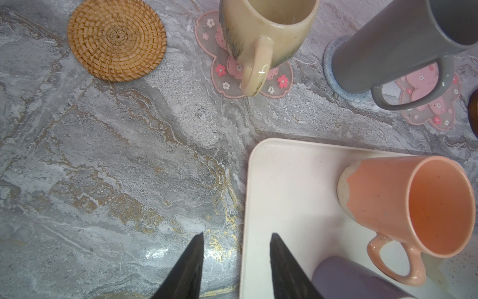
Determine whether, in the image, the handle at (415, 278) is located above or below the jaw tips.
below
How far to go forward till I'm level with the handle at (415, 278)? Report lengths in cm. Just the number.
3
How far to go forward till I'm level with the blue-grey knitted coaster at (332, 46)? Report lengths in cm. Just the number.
24
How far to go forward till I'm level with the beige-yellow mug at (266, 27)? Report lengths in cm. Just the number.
12
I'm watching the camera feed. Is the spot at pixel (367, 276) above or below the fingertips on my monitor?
below
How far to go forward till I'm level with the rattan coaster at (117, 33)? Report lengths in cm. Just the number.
18
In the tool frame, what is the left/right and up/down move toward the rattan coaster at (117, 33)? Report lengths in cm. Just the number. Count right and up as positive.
-14, 11
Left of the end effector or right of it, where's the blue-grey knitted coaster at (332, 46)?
right
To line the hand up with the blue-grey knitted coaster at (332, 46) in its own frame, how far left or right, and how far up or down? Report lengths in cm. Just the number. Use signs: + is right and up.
16, 10
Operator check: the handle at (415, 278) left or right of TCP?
right
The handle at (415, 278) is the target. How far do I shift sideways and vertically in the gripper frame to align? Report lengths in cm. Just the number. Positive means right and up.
17, -9
